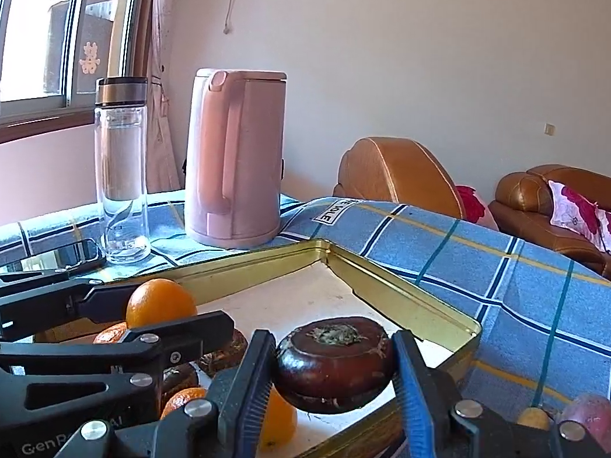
For the pink jug to reach the dark brown round fruit seen at (333, 365), which vertical direction in the image does it need to move?
Answer:
Down.
Which is true of the dark brown round fruit seen at (333, 365) compared with the pink jug: it is farther from the camera, or it is closer to the camera?
Answer:
Closer.
Versus the dark brown round fruit seen at (333, 365), is the pink jug further right or further left in the image?
Answer:
Left.
Does the dark brown round fruit seen at (333, 365) measure narrower than 0.02 meters? Yes or no?
Answer:
No.
